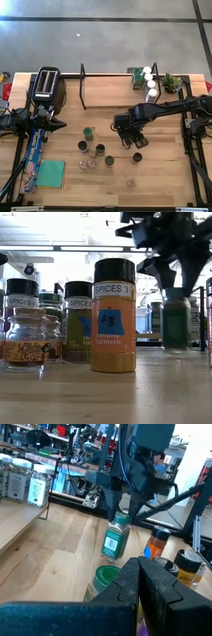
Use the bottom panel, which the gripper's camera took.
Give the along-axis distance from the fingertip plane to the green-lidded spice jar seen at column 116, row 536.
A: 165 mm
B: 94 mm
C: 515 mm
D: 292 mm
D: 292 mm
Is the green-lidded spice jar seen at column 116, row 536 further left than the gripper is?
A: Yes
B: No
A: Yes
